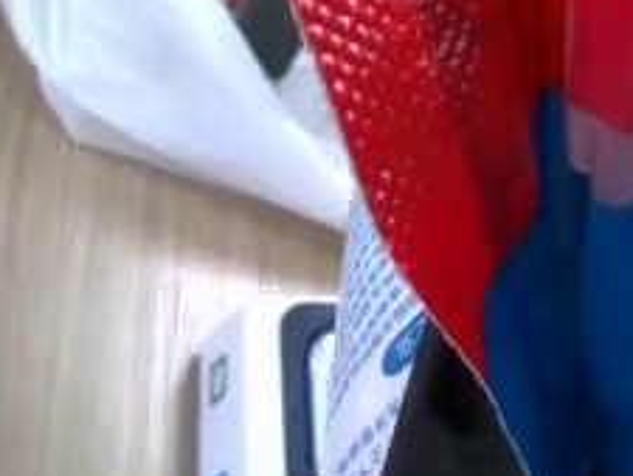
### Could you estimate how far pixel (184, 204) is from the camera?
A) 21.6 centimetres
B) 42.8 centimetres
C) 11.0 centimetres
B)

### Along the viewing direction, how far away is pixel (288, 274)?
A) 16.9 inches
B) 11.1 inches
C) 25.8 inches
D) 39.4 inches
A)

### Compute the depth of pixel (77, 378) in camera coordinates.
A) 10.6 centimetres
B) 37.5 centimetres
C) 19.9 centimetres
B)

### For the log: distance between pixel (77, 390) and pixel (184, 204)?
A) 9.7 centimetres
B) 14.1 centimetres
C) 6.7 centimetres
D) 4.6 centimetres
A)

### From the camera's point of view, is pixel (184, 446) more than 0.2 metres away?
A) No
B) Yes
B)

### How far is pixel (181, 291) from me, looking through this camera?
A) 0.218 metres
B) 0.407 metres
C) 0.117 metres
B)

